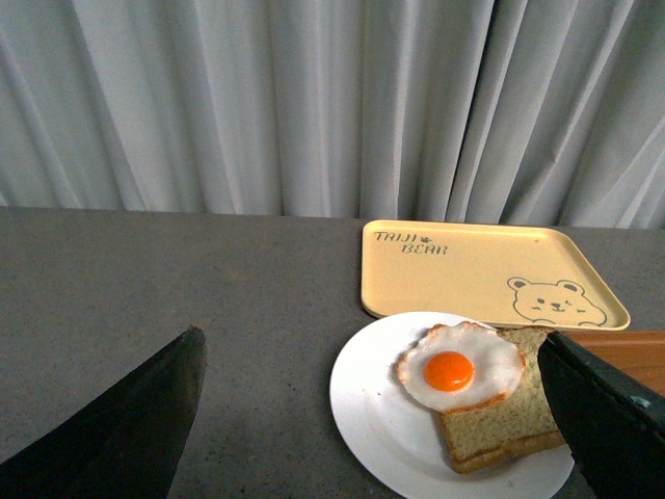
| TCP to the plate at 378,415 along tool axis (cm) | 16.5 |
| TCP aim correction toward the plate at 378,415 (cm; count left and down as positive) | (-3.2, +23.1) |
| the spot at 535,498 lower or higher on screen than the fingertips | lower |
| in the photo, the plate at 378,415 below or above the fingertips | below |
